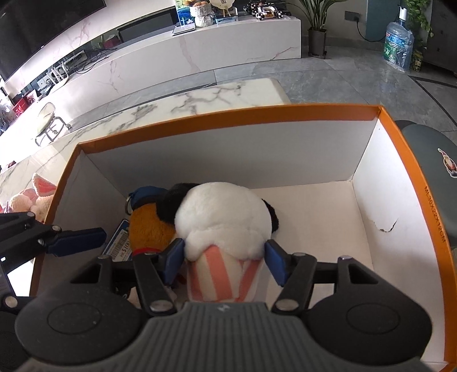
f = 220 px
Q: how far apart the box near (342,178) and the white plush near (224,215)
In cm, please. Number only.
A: 16.7
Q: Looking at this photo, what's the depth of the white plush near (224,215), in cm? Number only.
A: 13.0
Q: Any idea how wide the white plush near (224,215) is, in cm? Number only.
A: 6.6
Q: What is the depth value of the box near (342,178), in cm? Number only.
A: 22.2
